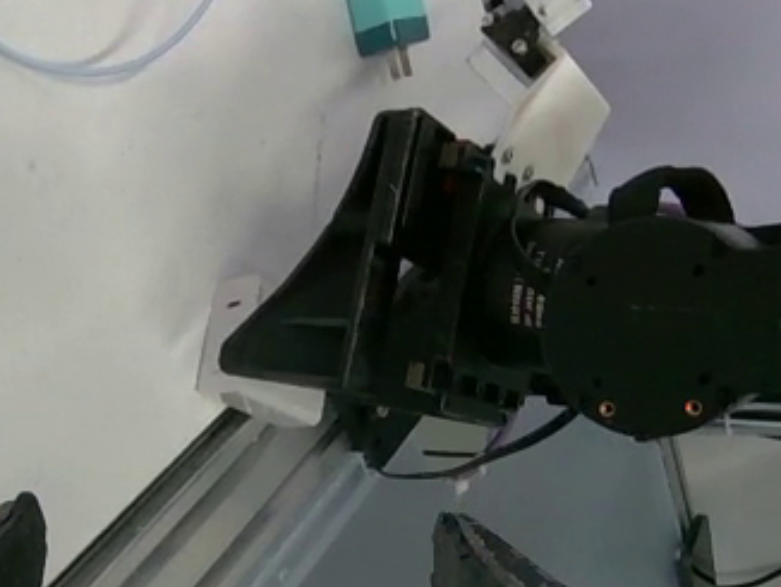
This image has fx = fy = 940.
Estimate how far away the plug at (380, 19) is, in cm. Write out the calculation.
True size ≈ 4.0 cm
Opposite edges: (354, 25), (424, 10)
Apparent size = √((424 - 354)² + (25 - 10)²) = 72 px
Depth = focal length × true size / apparent size = 940 × 4.0 / 72 = 52.2 cm
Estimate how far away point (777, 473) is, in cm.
92.8
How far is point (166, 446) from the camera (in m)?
0.413
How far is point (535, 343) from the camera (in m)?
0.328
